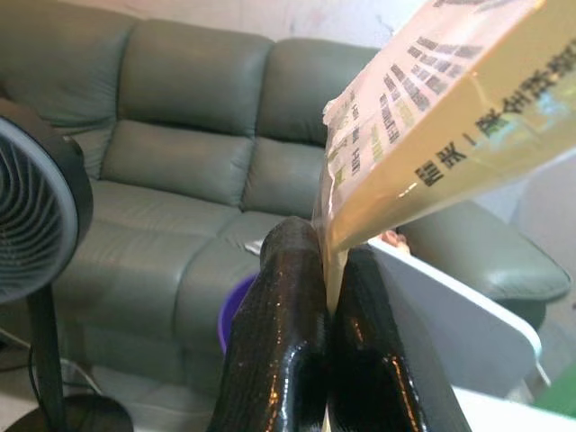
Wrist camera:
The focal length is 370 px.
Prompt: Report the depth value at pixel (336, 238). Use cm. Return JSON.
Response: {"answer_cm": 6.4}

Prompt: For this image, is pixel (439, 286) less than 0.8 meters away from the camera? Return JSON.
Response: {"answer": true}

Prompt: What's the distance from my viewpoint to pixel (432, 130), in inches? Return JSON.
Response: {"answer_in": 2.6}

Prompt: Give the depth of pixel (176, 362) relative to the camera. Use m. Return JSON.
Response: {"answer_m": 0.860}

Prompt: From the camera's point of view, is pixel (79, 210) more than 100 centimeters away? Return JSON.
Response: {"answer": false}

